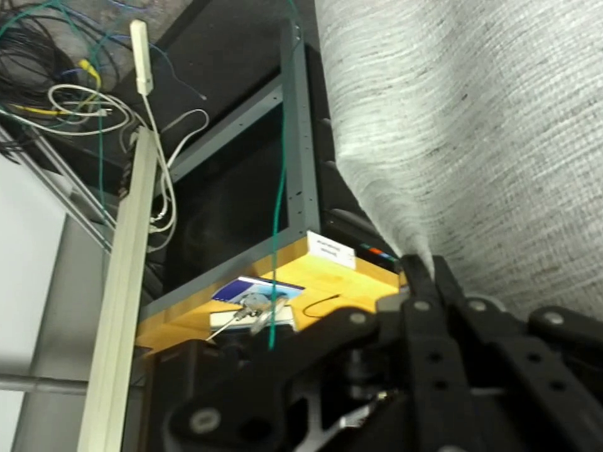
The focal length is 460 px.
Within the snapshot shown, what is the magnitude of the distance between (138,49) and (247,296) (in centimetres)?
88.9

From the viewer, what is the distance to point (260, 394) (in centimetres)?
9.4

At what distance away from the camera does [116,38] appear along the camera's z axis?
1.483 m

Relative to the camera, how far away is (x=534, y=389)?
84 millimetres

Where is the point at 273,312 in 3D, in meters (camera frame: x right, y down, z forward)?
(-0.067, 0.212, 1.131)

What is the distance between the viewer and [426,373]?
3.57 inches

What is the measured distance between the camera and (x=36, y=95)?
1642 mm

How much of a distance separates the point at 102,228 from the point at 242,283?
103.8cm

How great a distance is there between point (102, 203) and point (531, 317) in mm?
1960

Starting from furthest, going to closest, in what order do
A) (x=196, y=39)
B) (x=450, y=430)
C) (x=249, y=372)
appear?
(x=196, y=39) → (x=249, y=372) → (x=450, y=430)

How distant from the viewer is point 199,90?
1649 mm

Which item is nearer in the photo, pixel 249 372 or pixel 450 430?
pixel 450 430

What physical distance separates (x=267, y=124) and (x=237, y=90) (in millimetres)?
298

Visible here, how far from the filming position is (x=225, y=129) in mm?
1511

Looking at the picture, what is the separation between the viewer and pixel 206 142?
1586mm

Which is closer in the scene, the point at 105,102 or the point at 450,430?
the point at 450,430

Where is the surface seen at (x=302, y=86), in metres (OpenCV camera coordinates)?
(0.004, -0.396, 1.308)
